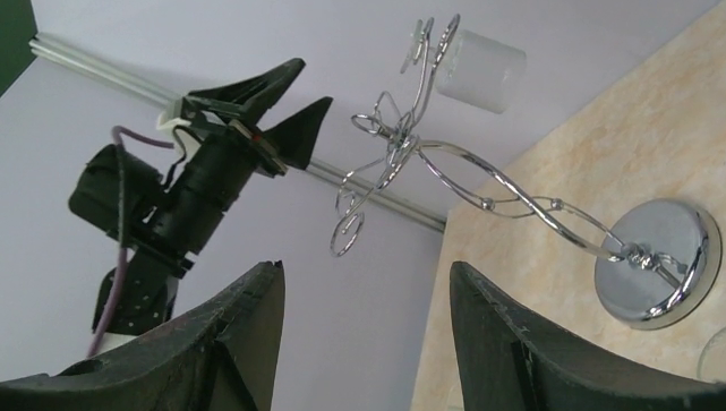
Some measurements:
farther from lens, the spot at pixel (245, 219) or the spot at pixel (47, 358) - the spot at pixel (245, 219)
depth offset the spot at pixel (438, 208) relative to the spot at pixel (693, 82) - 56.4 centimeters
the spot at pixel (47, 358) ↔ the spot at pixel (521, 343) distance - 91.3 centimeters
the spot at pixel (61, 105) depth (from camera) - 96.3 centimeters
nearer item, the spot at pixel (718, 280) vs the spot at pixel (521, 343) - the spot at pixel (521, 343)
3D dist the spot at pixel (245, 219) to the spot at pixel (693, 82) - 80.0 centimeters
